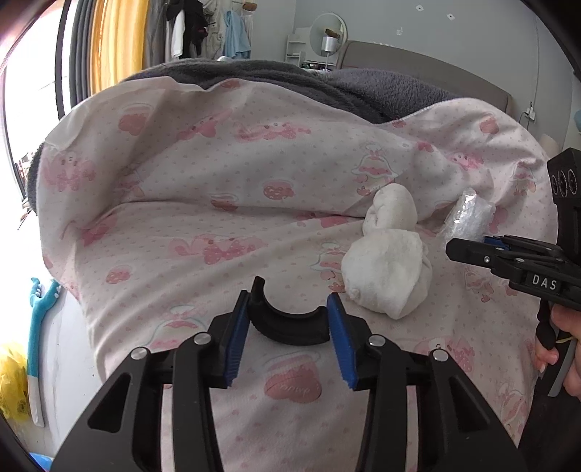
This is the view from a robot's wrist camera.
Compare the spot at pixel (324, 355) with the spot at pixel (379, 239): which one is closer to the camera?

the spot at pixel (324, 355)

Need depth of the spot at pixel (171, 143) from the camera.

~197 mm

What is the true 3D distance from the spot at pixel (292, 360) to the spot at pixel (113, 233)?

~214 mm

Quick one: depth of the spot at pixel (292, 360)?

~113 mm

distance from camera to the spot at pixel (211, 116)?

~206 mm

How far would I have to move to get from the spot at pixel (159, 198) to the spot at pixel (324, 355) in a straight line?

~218 mm

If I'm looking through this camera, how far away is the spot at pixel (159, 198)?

~211 mm

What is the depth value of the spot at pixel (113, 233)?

~183 mm

